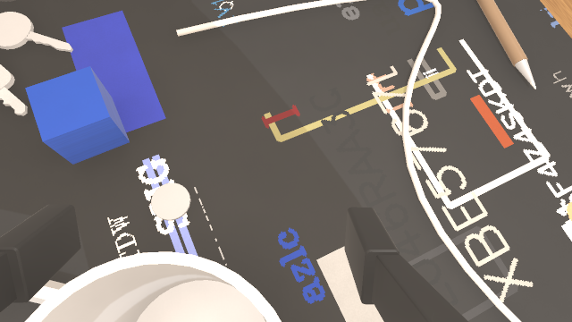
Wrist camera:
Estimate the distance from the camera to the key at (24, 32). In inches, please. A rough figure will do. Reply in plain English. It's 9 inches away.
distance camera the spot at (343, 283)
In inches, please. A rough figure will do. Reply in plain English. About 7 inches from the camera.
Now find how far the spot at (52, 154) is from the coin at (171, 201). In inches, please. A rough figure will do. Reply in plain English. I'd say 3 inches.
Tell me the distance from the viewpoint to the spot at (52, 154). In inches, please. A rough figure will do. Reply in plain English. Estimated at 8 inches.
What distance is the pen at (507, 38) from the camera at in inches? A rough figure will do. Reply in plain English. That's 10 inches.
